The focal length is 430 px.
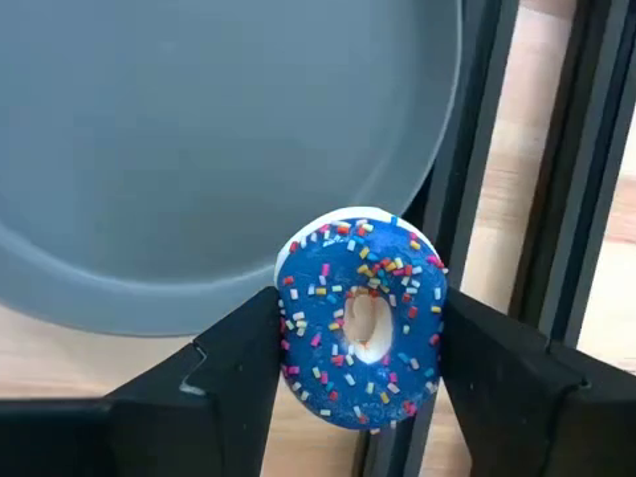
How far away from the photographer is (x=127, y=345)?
164mm

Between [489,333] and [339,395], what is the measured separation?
36mm

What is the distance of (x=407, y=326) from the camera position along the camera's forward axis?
0.095m

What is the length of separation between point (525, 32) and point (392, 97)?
63mm

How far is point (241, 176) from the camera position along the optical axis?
0.158 meters

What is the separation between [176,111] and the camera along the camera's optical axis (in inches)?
5.96

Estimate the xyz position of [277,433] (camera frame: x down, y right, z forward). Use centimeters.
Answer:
(8.0, -1.7, 17.8)

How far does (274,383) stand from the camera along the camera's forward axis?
9.4 centimetres

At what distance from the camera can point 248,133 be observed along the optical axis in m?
0.156

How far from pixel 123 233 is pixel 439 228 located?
0.113 meters

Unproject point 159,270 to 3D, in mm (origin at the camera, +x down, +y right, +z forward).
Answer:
(12, -58, 158)

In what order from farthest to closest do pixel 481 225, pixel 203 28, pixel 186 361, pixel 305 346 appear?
pixel 481 225 → pixel 203 28 → pixel 305 346 → pixel 186 361

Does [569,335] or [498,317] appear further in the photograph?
[569,335]

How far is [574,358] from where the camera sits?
67mm

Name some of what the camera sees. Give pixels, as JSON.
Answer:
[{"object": "blue sprinkled donut", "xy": [362, 318]}]

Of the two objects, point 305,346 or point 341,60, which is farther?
point 341,60

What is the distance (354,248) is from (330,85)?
0.084 metres

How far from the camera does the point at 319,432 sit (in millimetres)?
181
